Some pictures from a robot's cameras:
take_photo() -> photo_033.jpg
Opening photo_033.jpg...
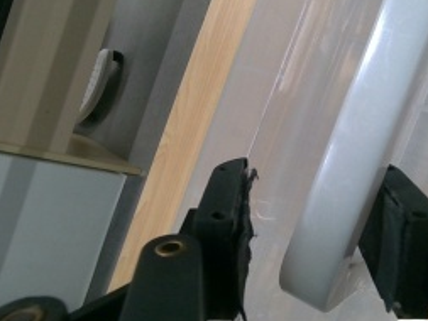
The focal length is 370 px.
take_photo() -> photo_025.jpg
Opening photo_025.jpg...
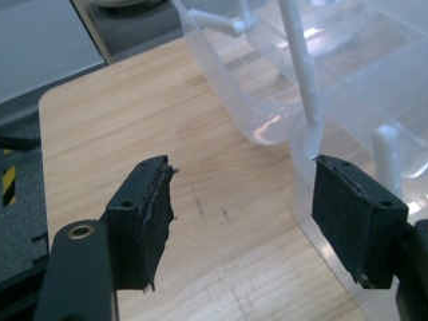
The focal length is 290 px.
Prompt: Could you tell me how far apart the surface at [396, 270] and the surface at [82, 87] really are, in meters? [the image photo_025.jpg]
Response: approximately 0.44 m

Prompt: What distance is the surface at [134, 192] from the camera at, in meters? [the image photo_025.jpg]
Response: approximately 0.08 m

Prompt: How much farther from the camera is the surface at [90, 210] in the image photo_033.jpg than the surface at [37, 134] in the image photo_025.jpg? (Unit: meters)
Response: 0.23 m

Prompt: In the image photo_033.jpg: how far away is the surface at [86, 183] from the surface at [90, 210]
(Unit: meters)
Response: approximately 0.12 m

